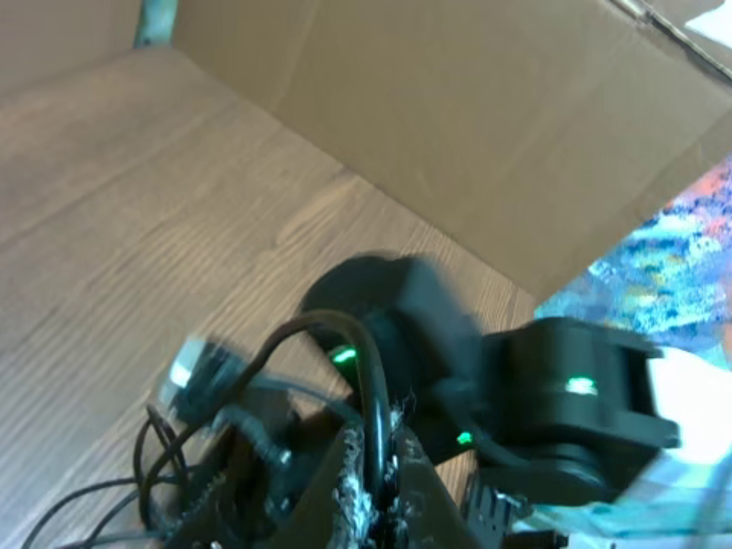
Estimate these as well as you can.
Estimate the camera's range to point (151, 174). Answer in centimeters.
approx. 66.9 centimeters
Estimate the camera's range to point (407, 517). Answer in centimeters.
approx. 6.1 centimeters
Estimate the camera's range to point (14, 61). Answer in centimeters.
approx. 62.2 centimeters
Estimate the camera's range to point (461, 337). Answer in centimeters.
approx. 24.9 centimeters
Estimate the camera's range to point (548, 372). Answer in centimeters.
approx. 23.2 centimeters
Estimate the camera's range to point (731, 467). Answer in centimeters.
approx. 22.0 centimeters
